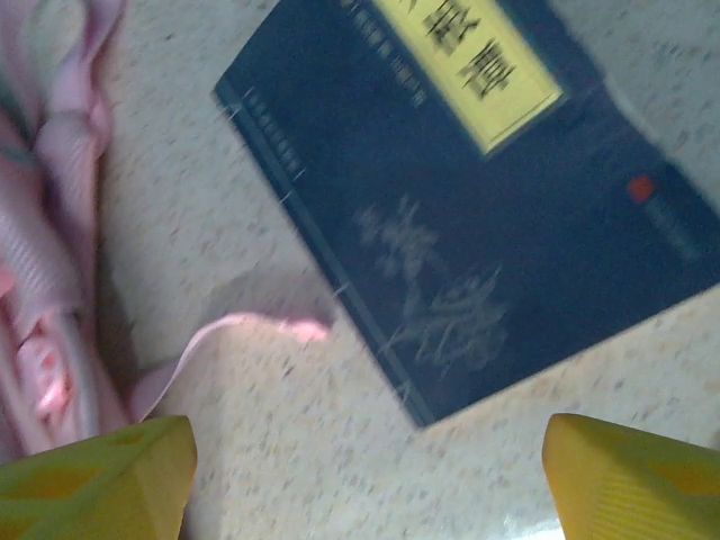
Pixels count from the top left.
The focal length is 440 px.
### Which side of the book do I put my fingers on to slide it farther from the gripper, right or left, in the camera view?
Left.

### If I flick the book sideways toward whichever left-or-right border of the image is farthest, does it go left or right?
Left.

